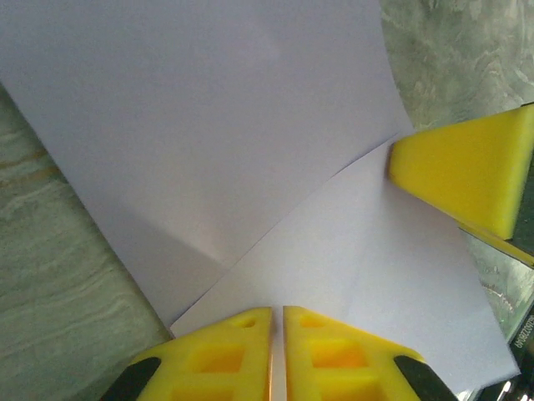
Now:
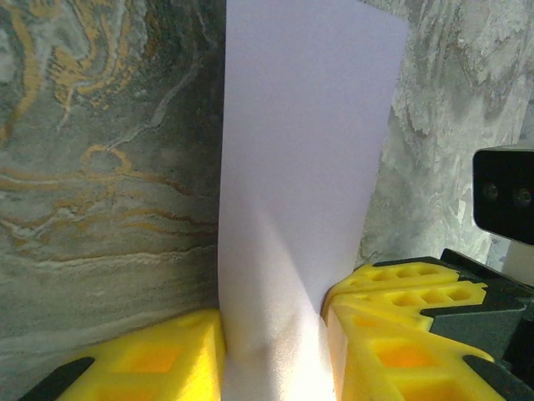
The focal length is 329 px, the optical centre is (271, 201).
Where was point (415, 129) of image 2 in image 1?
out of view
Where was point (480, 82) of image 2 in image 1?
out of view
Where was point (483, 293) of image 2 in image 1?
out of view
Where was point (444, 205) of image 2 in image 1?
[505, 69]
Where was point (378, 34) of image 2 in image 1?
out of view
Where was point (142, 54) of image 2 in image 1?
out of view
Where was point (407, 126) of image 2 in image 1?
out of view
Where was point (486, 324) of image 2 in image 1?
out of view
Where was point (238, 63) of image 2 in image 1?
out of view
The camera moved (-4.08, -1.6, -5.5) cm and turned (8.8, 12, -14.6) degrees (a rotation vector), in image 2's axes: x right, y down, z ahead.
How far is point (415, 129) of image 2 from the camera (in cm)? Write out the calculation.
In image 1: out of view, so can't triangulate
Depth by eye ≈ 18.1 cm
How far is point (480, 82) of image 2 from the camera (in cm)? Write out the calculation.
In image 1: out of view, so can't triangulate
Depth by eye ≈ 25.2 cm
